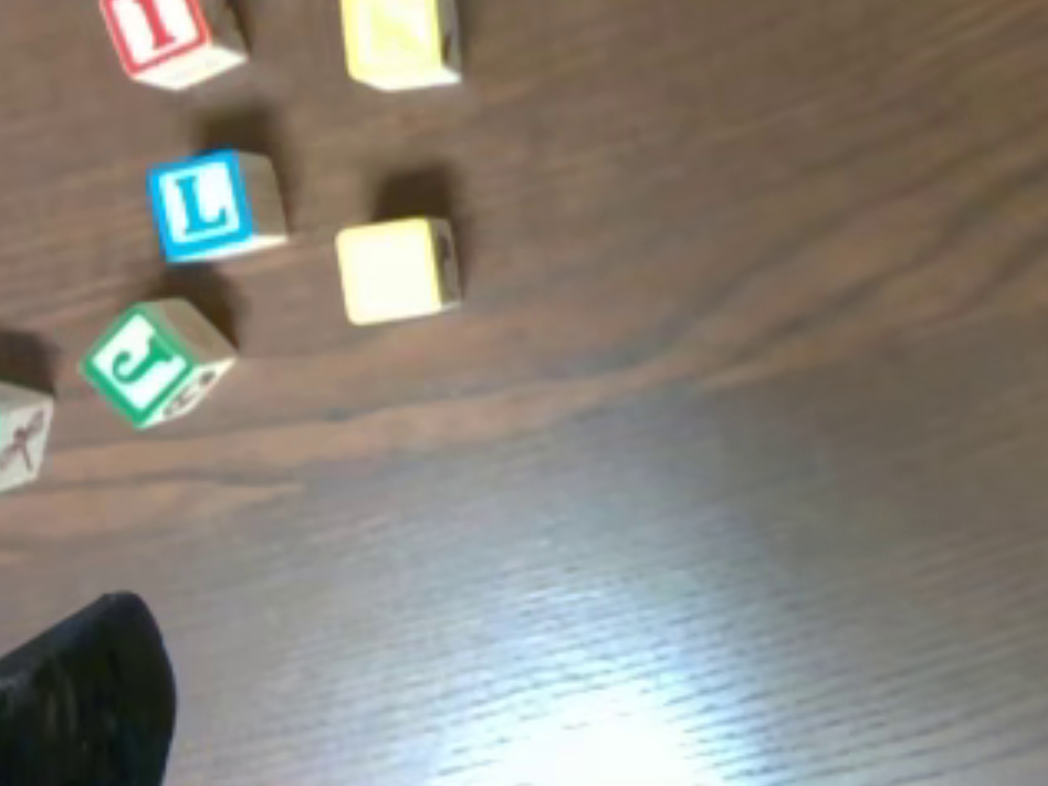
Quick check: width of the green cube seen at <164, 356>?
38 millimeters
Tell me the distance from the camera to the green cube seen at <164, 356>.
350 millimeters
